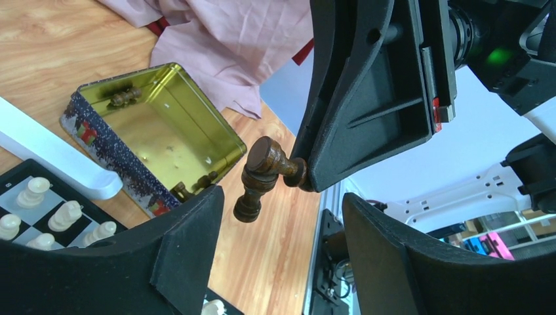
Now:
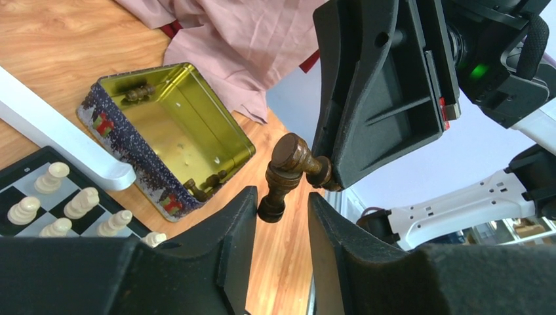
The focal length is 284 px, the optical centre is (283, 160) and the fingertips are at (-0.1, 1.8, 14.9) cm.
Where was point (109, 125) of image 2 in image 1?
[92, 133]
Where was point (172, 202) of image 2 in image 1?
[161, 208]
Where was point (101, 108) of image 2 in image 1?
[83, 117]
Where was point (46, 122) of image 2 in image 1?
[26, 136]
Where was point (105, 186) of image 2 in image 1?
[91, 196]
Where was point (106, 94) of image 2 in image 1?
[87, 103]
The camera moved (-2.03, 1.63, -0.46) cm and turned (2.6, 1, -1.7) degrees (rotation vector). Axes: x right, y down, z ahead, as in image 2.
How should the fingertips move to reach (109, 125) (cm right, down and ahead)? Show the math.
In image 1: (92, 133)
Lens distortion: small
With the camera's turn undone = (92, 133) rotated by (-2.6, -1, 1.7) degrees = (86, 140)
Parallax in x = 86 − 109 = -23 px
Pixels from centre = 86 − 283 = -197 px
Depth = (focal length × move right − pixels from centre × move ahead) / parallax = (284 × (-2.03) − (-197) × (-0.46)) / (-23) = (-576.52 − 90.62) / (-23) = -667.14 / (-23) = 29.0 cm
Right of the camera ≈ -18.0 cm
Down from the camera ≈ -3.7 cm
Offset = (right, down, depth) − fingertips = (-18.0, -3.7, 29.0) − (-0.1, 1.8, 14.9) = (-17.9, -5.5, 14.1) cm
Between the fingers? no
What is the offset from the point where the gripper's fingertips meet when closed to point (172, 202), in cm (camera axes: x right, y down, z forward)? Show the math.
In image 1: (161, 208)
Lens distortion: small
With the camera's turn undone = (161, 208) rotated by (-2.6, -1, 1.7) degrees = (152, 218)
Parallax in x = 152 − 172 = -20 px
Pixels from centre = 152 − 283 = -131 px
Depth = (focal length × move right − pixels from centre × move ahead) / parallax = (284 × (-2.03) − (-131) × (-0.46)) / (-20) = (-576.52 − 60.26) / (-20) = -636.78 / (-20) = 31.8 cm
Right of the camera = (x − centre x) × depth / focal length = (172 − 283) × 31.8 / 284 = -12.4 cm
Down from the camera = (y − centre y) × depth / focal length = (202 − 160) × 31.8 / 284 = 4.7 cm
Offset = (right, down, depth) − fingertips = (-12.4, 4.7, 31.8) − (-0.1, 1.8, 14.9) = (-12.3, 2.9, 16.9) cm
Between the fingers? no
